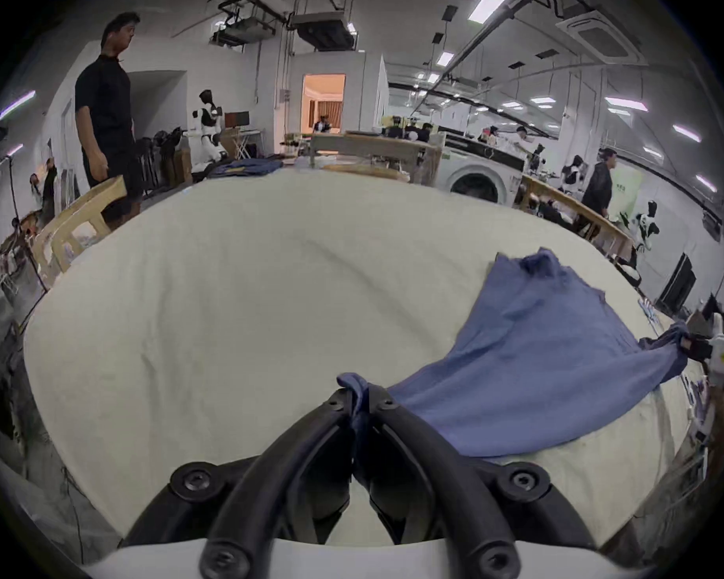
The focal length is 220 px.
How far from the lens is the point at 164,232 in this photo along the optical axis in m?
0.343

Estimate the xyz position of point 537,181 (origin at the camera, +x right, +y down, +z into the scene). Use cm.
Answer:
(117.5, -72.4, 108.9)

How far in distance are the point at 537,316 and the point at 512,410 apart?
170 mm

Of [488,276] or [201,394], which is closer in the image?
[201,394]

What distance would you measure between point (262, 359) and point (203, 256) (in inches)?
8.83

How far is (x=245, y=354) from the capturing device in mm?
185

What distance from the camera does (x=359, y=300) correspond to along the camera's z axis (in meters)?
0.258

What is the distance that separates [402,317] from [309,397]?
5.18 inches

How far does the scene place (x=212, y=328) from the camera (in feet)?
0.654

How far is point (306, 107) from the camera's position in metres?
4.652

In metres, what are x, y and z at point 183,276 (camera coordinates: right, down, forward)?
(-0.254, -0.020, 0.253)

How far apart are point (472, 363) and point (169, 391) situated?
0.289 metres

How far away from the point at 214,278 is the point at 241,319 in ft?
0.301

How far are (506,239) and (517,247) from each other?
3.9cm

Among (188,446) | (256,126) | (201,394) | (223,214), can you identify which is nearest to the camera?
(188,446)

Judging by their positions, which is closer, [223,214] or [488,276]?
[488,276]

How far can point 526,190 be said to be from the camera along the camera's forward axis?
119.9cm

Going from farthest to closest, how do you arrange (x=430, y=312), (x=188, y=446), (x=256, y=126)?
(x=256, y=126), (x=430, y=312), (x=188, y=446)

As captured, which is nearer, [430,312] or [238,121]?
[430,312]

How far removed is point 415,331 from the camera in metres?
0.232

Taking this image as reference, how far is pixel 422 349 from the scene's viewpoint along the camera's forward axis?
0.708ft

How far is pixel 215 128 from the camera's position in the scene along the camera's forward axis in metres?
2.277

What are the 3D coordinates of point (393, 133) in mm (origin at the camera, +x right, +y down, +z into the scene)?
(379, -1805, 2184)
